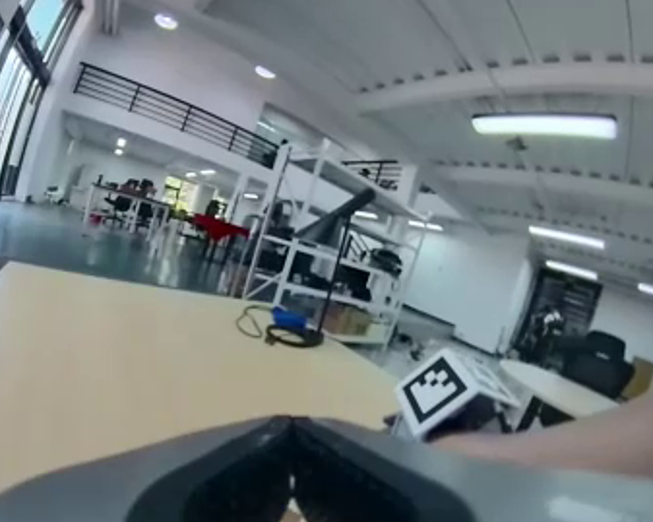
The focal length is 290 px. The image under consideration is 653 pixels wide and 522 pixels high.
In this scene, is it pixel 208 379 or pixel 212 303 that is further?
pixel 212 303

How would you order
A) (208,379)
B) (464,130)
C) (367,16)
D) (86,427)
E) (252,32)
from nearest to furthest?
(86,427) → (208,379) → (367,16) → (252,32) → (464,130)

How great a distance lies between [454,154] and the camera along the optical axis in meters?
3.75

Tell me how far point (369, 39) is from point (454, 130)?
1566 mm

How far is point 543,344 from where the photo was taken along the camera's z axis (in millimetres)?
5236

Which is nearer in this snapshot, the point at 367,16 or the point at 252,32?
the point at 367,16

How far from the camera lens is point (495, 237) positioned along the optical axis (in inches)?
223.67

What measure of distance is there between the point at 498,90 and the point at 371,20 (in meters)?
1.10

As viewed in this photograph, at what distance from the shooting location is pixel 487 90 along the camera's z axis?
6.577 feet

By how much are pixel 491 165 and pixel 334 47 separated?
102.91 inches

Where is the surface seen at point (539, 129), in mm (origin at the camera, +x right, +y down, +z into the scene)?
(1667, -1012, 1929)

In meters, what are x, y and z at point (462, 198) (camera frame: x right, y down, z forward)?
(2.433, -1.105, 5.014)

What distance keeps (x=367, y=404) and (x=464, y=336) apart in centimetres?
614.9

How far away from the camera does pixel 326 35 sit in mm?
2168

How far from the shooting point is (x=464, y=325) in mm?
5913

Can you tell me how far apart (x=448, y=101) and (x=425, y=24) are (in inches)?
40.26

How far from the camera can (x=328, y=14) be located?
6.245ft

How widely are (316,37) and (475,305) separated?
5.58 metres

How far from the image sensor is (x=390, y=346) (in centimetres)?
407.0

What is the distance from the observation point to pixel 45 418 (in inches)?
8.77

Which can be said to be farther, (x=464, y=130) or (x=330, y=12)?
(x=464, y=130)

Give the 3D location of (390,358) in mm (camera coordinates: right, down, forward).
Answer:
(817, 1206, 3535)

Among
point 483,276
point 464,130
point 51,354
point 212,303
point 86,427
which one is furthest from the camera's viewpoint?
point 483,276
